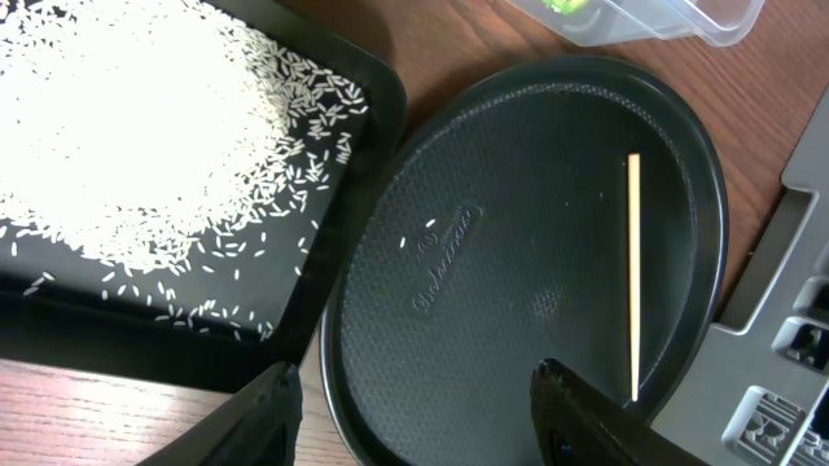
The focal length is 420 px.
Seen from the wrist camera, the chopstick at column 635, row 214 is offset from the fingertips by 17.9 cm right.
The chopstick at column 635, row 214 lies ahead of the gripper tips, along the gripper axis, by 24.6 cm.
